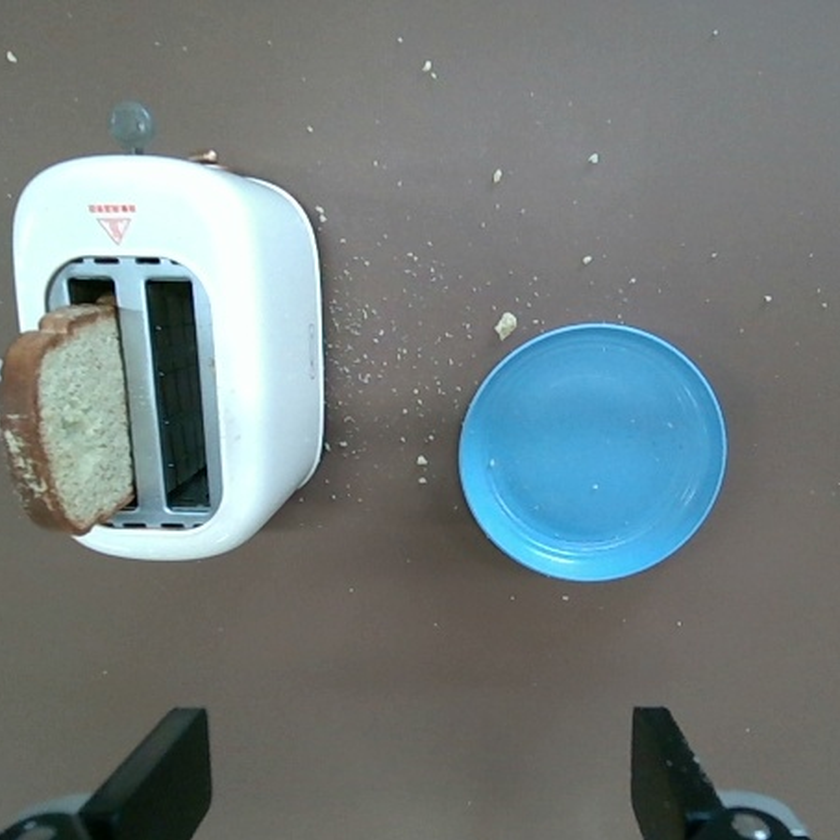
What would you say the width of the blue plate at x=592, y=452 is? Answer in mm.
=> 195 mm
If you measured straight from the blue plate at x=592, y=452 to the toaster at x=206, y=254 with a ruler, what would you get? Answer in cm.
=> 31.0 cm
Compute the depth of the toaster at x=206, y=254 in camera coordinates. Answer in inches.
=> 14.4 in
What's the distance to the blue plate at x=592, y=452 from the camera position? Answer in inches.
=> 21.6 in
